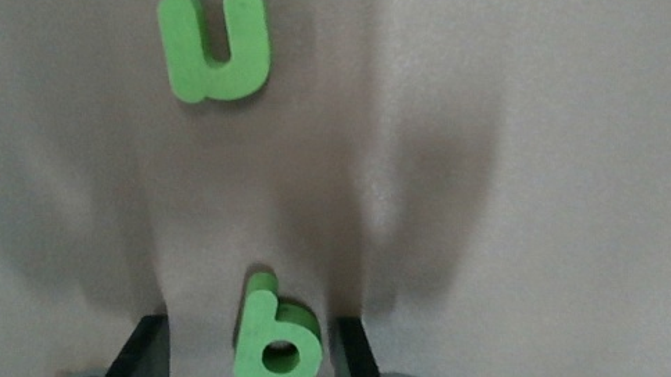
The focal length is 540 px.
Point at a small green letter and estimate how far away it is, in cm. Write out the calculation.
Position in the image: (280, 340)
Endpoints: (241, 325), (318, 339)
Span in pixels = sqrt((318 - 241)**2 + (339 - 325)**2) = 78 px
Physical span ~ 2.1 cm
Distance from the camera = focal length * physical span / span in pixels = 540 * 2.1 / 78 = 14.5 cm
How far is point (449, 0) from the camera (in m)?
0.12
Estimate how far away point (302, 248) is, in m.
0.14
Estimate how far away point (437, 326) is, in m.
0.15
